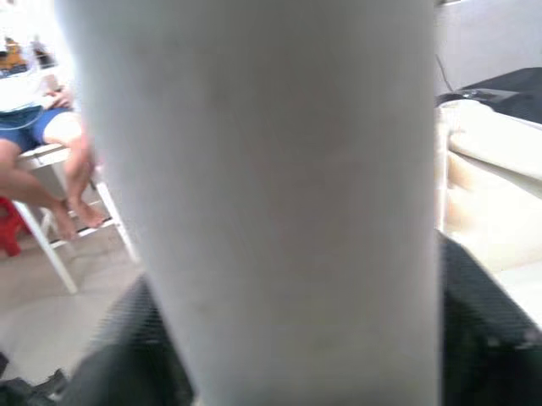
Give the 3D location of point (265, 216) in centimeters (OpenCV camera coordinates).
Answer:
(-0.1, 0.2, 5.1)

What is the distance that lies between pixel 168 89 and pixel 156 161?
11mm

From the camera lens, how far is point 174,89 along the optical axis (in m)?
0.05

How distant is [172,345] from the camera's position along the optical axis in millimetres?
60

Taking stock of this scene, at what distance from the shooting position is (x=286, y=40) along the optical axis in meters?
0.04

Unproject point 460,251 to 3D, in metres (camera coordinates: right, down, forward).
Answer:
(0.039, 0.011, 0.071)

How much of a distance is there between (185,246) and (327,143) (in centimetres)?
2.8

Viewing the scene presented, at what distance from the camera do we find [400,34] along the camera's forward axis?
4.6cm

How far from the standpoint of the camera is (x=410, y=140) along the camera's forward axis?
5.0 cm

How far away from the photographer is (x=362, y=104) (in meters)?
0.05

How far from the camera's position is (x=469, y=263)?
0.221ft

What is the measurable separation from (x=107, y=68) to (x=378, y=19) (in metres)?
0.04

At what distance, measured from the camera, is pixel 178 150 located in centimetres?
5.0

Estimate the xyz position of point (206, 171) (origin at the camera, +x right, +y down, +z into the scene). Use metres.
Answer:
(-0.009, -0.004, 0.050)

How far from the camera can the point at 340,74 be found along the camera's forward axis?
45mm

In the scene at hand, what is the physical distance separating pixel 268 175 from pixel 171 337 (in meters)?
0.04

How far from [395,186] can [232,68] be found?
2.9cm
